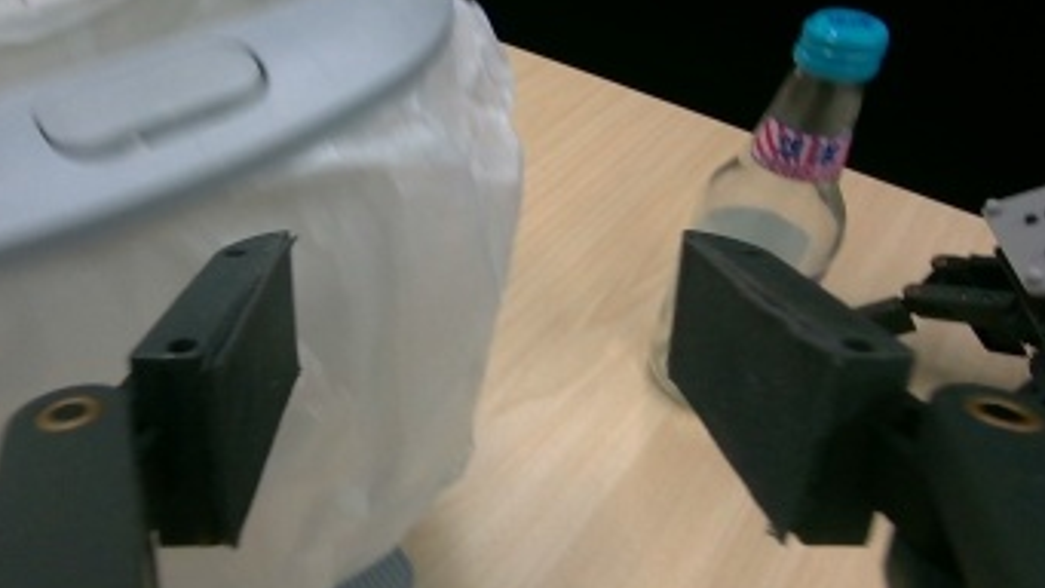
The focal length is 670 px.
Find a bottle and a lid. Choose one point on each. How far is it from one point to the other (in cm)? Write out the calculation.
Bottle: pixel (773, 206), depth ~ 27.6 cm
Lid: pixel (841, 50), depth ~ 23.6 cm
Difference across the image ~ 5.5 cm
Depth difference = 27.6 - 23.6 = 4.0 cm
Total distance = sqrt(difference across the image**2 + depth difference**2) = sqrt(5.5**2 + 4.0**2) = 6.8 cm
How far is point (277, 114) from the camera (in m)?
0.13
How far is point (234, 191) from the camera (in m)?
0.12
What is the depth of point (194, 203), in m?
0.12
